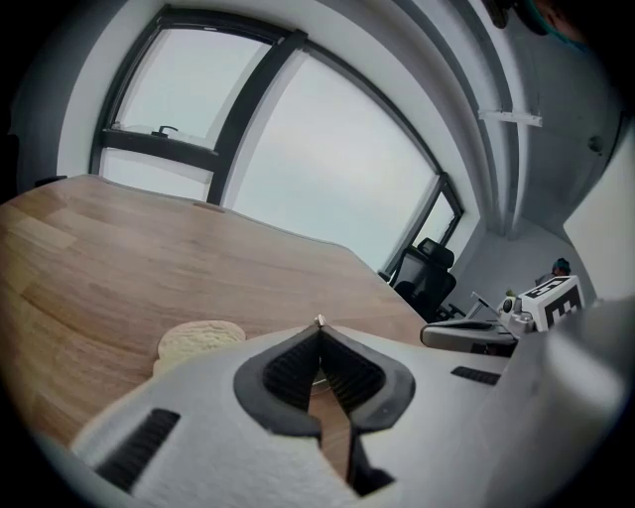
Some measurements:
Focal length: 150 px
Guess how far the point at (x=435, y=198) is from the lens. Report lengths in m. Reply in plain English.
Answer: The image puts the point at (x=435, y=198) at a depth of 1.284 meters.
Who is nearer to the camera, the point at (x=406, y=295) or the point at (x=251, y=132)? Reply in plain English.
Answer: Between the point at (x=406, y=295) and the point at (x=251, y=132), the one more in the foreground is the point at (x=251, y=132).
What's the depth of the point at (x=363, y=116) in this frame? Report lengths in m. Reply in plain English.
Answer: Measured from the camera, the point at (x=363, y=116) is 0.785 meters away.
